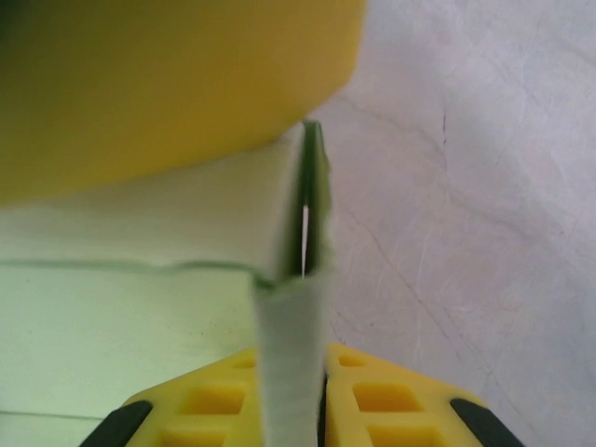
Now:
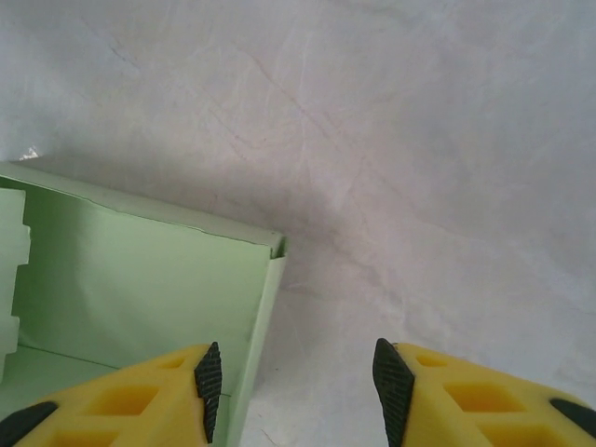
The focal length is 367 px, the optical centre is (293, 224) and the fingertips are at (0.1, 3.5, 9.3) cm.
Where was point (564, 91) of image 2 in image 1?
out of view
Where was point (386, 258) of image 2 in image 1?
out of view
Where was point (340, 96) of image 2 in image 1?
[461, 294]
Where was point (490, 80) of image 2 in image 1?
out of view
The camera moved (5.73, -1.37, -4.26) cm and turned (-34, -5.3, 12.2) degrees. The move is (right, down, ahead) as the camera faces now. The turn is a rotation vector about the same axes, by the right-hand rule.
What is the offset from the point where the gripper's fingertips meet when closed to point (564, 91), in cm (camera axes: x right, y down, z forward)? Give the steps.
Match in image 1: out of view, so can't triangulate
Depth ≈ 17.2 cm
Right of the camera ≈ 12.9 cm
Down from the camera ≈ -6.3 cm
Offset = (right, down, depth) - fingertips = (12.9, -6.3, 17.2) - (0.1, 3.5, 9.3) = (12.8, -9.8, 7.9) cm
Would the fingertips close on that exact spot? no
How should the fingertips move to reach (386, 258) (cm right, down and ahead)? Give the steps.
Match in image 1: out of view, so can't triangulate
Depth ≈ 19.0 cm
Right of the camera = (x - centre x) × depth / focal length = (386 - 293) × 19.0 / 367 = 4.8 cm
Down from the camera = (y - centre y) × depth / focal length = (258 - 224) × 19.0 / 367 = 1.8 cm
Offset = (right, down, depth) - fingertips = (4.8, 1.8, 19.0) - (0.1, 3.5, 9.3) = (4.7, -1.7, 9.7) cm
Would the fingertips close on that exact spot? no
